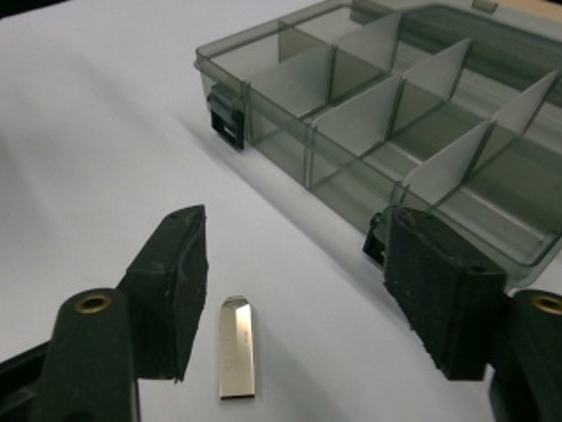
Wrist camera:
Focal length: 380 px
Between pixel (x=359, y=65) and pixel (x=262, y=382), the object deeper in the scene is pixel (x=359, y=65).
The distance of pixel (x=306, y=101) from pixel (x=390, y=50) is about 7.7 cm.
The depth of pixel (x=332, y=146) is 16.1 cm.
